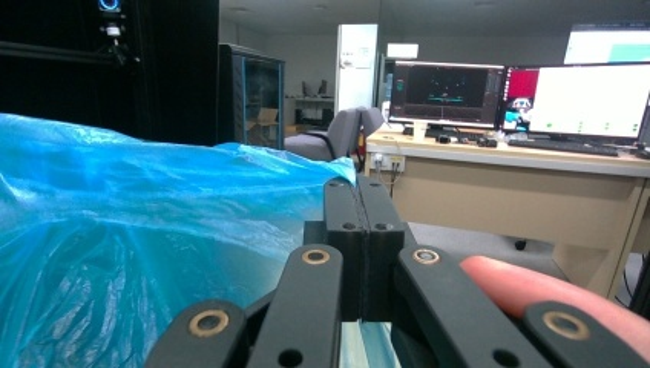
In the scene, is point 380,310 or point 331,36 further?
point 331,36

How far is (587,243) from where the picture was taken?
1540mm

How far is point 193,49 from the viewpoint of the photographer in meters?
1.40

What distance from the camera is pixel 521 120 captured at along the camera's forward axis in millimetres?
1832

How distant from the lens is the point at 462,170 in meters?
1.57

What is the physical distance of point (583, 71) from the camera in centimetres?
167.1

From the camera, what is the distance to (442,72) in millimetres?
1878

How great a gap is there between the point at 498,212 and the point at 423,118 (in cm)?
67.3

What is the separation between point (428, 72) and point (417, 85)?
0.287ft

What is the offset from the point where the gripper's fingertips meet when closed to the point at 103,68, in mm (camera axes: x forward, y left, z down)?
(1213, 893, -469)

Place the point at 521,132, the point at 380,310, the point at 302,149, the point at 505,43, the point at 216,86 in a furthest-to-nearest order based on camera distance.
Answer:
1. the point at 505,43
2. the point at 302,149
3. the point at 521,132
4. the point at 216,86
5. the point at 380,310

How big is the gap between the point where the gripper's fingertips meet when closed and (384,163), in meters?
1.56

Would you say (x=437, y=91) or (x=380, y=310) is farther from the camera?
(x=437, y=91)

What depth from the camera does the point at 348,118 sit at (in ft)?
11.48

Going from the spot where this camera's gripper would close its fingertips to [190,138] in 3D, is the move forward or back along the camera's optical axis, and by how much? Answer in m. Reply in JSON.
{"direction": "forward", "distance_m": 1.394}

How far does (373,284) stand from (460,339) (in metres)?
0.03

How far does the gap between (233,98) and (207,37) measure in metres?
0.27

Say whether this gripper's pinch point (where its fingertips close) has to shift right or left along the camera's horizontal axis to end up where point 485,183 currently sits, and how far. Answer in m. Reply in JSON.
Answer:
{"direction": "right", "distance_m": 0.751}

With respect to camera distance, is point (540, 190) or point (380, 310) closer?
point (380, 310)

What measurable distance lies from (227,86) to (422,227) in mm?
1665

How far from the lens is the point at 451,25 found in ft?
14.81

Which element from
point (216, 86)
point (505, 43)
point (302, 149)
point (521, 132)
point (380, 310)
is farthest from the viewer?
point (505, 43)

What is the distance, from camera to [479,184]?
5.169 ft

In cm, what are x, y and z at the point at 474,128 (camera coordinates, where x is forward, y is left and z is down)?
(192.1, -87.0, -32.1)

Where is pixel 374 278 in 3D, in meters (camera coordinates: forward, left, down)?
(0.081, -0.012, 0.023)

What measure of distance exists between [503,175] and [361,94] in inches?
133.21

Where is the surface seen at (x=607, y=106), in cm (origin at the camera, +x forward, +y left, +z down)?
(164.4, -141.1, -38.3)
